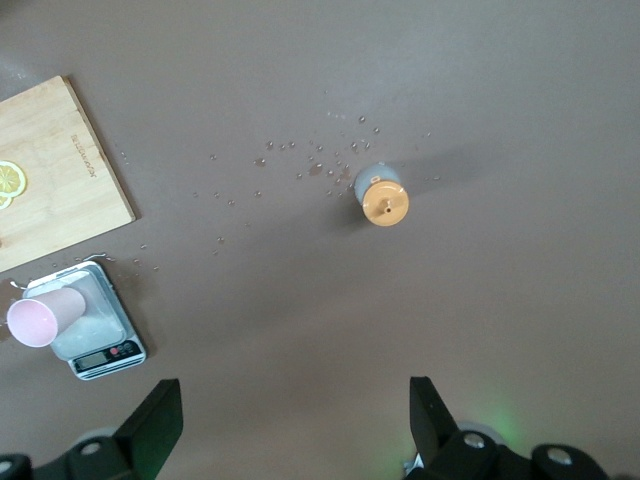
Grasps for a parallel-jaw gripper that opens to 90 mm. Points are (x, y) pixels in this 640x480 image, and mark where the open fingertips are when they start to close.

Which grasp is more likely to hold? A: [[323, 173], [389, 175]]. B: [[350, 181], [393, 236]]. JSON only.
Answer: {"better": "B", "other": "finger_hits_object"}

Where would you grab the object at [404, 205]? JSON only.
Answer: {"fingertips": [[357, 215], [412, 187]]}

